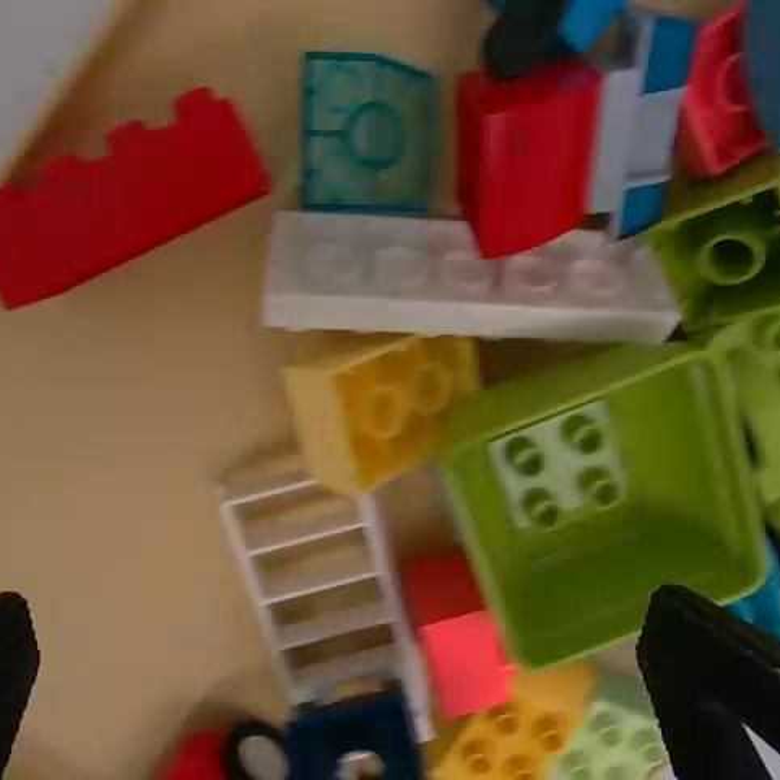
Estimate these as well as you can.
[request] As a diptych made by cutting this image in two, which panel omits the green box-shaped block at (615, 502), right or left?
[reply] left
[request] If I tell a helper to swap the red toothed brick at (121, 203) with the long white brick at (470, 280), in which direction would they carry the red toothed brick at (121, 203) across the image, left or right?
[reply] right
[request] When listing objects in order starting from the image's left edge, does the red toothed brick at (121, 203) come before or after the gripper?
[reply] before
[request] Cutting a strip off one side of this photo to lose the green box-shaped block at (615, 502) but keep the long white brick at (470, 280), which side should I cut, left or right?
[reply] right
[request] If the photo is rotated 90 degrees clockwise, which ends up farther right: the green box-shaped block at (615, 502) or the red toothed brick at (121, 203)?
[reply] the red toothed brick
